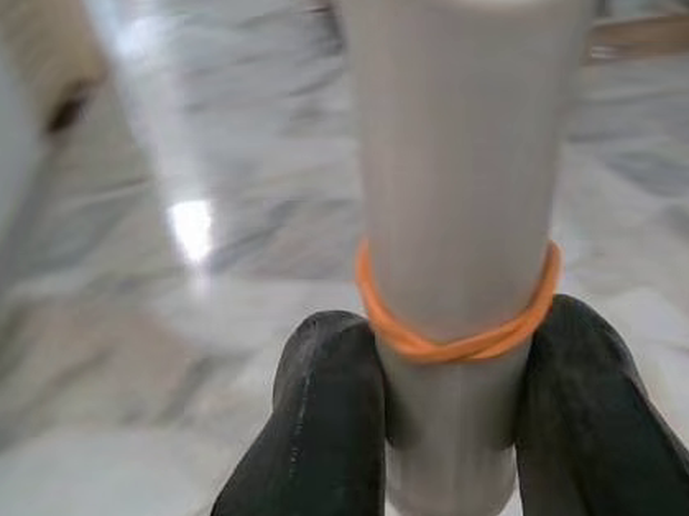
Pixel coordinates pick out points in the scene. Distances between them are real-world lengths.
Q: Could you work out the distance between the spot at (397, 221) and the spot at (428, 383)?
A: Approximately 0.022 m.
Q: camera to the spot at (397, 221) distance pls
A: Close to 0.066 m.
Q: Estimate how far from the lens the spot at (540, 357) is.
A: Close to 0.077 m.
